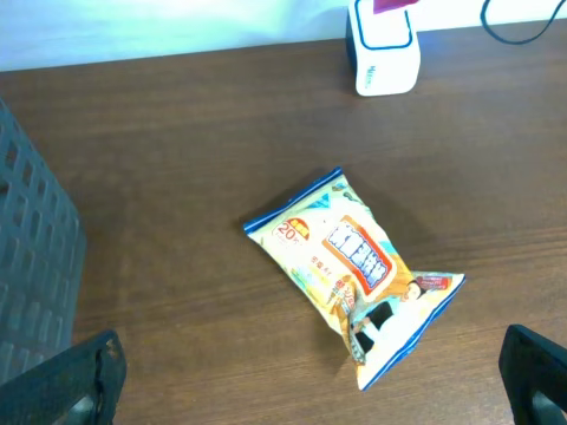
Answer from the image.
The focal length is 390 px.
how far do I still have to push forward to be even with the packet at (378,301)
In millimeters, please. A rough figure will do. 216
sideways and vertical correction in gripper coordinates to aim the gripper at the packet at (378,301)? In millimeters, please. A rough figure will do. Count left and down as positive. (-60, 160)
